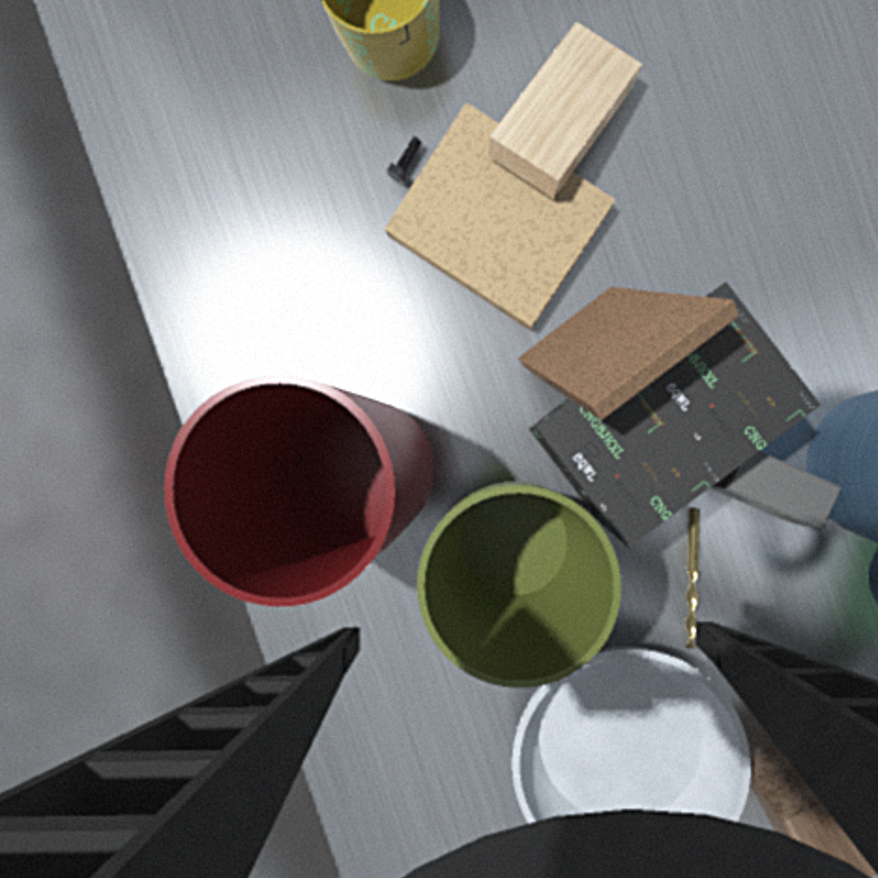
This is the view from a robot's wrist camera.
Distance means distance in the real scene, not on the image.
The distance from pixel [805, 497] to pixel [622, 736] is 16.1 cm.
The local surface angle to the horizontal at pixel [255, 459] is 90 degrees.
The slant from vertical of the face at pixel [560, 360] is 25 degrees.
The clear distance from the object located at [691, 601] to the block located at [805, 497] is 1.3 cm.
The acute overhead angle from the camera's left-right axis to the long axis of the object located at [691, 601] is 89 degrees.
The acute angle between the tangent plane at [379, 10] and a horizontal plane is 0 degrees.
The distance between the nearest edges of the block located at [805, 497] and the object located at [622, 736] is 8.8 cm.
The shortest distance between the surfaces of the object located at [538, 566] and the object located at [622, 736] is 2.9 cm.
